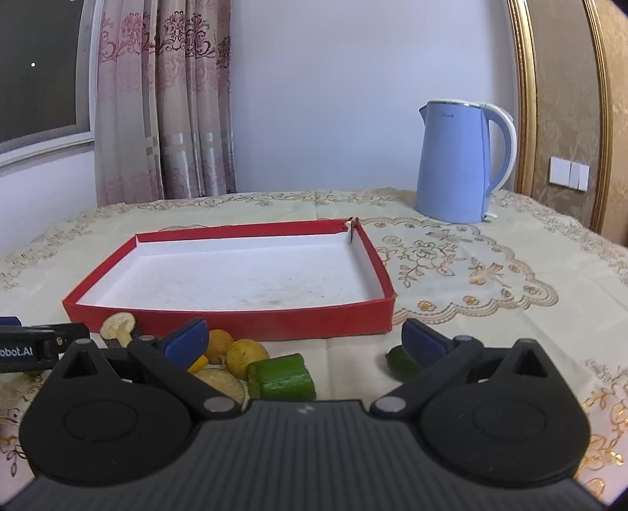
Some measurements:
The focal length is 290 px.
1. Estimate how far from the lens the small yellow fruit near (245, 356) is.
The estimated depth of the small yellow fruit near (245, 356) from the camera is 7.2 inches.
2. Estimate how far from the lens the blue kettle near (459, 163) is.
The estimated depth of the blue kettle near (459, 163) from the camera is 18.2 inches.
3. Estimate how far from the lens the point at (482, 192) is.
The estimated depth of the point at (482, 192) from the camera is 18.6 inches.
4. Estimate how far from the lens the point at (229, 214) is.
The estimated depth of the point at (229, 214) from the camera is 21.7 inches.
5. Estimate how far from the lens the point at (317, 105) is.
The estimated depth of the point at (317, 105) from the camera is 44.4 inches.
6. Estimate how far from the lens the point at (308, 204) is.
The estimated depth of the point at (308, 204) from the camera is 23.6 inches.
